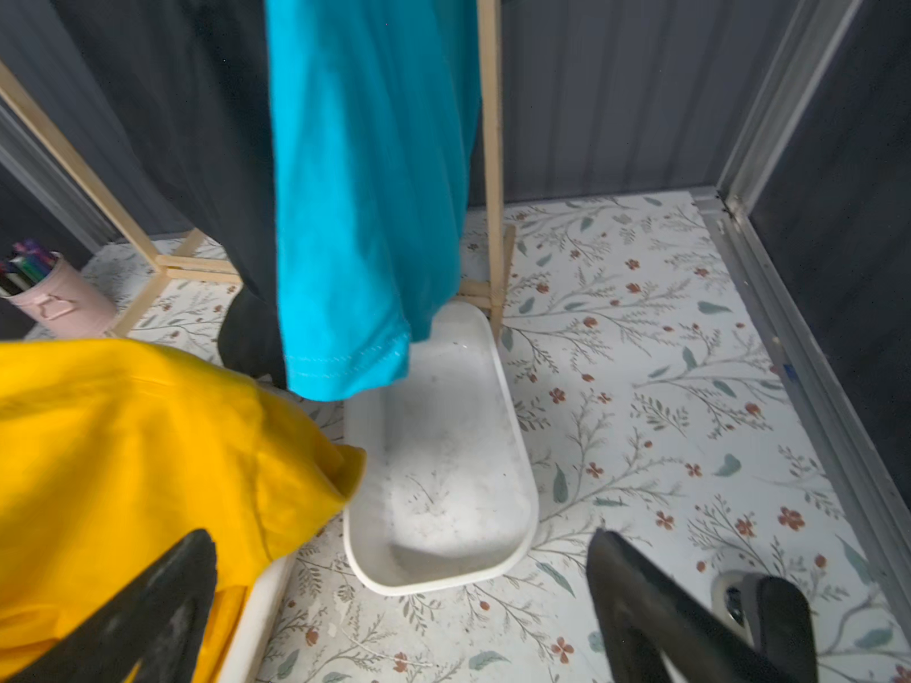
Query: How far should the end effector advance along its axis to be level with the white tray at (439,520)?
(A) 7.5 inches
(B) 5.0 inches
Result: A
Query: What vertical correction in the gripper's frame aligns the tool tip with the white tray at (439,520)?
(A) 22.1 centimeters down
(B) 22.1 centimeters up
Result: A
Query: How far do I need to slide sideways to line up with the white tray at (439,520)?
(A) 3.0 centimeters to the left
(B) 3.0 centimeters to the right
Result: B
